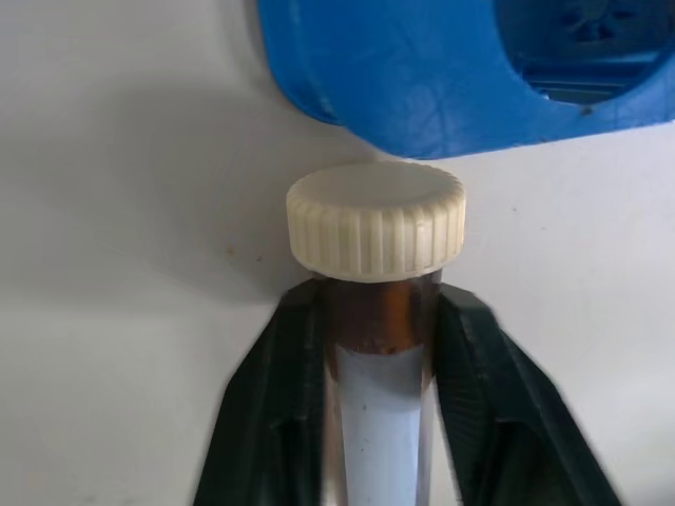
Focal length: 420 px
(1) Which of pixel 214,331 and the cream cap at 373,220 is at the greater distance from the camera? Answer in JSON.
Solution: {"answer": "pixel 214,331"}
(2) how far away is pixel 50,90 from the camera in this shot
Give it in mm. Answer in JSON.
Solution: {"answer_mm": 80}
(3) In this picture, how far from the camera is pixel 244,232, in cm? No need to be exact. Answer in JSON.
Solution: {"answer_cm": 10}
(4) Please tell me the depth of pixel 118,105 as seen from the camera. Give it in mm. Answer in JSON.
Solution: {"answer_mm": 84}
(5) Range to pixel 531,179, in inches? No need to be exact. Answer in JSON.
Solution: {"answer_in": 5}
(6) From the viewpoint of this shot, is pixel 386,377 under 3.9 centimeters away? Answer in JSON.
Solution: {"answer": false}
